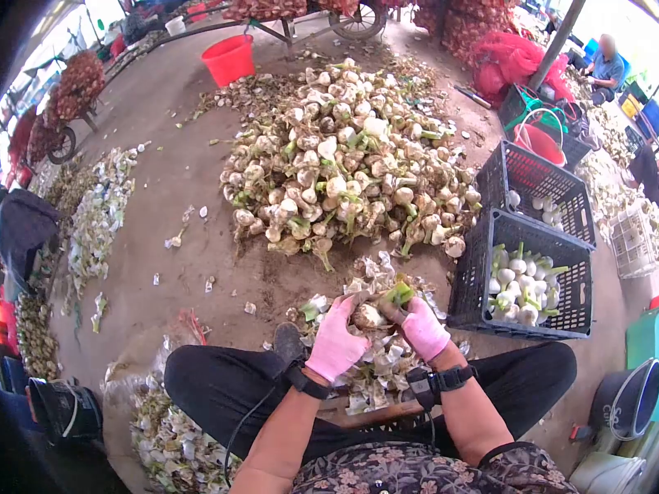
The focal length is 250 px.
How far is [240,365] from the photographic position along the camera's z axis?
0.357 meters

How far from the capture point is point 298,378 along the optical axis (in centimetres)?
31.4

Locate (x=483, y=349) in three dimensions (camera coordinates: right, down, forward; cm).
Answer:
(46.9, 32.4, 63.5)

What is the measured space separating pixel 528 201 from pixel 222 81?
5.282 ft

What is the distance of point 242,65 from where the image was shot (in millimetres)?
1066

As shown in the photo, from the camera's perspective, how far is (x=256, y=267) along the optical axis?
78.3 cm

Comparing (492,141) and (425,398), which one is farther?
(492,141)

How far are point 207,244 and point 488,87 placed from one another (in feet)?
5.111

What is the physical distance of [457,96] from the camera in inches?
41.15

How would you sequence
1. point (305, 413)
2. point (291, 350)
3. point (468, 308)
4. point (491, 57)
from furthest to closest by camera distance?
1. point (491, 57)
2. point (291, 350)
3. point (468, 308)
4. point (305, 413)

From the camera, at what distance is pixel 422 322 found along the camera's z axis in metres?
0.340

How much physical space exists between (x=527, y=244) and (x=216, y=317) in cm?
101.5

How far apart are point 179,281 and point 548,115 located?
5.068ft

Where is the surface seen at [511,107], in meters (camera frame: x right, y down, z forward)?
(0.880, -0.696, 0.865)

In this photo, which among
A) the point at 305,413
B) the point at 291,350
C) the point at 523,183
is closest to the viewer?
the point at 305,413

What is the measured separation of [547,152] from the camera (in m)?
0.687

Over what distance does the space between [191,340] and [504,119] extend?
164.7 cm

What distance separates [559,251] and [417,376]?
683mm

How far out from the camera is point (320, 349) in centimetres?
33.8

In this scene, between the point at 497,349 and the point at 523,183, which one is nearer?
the point at 497,349

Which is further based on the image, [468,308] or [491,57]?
[491,57]

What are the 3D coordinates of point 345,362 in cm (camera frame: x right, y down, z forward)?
(1.9, 16.1, 32.8)

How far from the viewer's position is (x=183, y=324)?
70.1 centimetres
